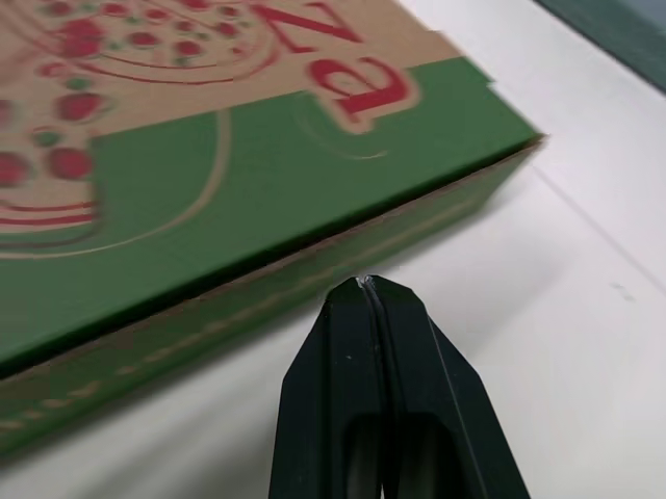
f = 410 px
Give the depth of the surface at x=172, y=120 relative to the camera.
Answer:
109 millimeters.
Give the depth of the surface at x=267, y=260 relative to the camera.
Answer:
99 millimeters.
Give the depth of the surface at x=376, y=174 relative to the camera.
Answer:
118 millimeters.
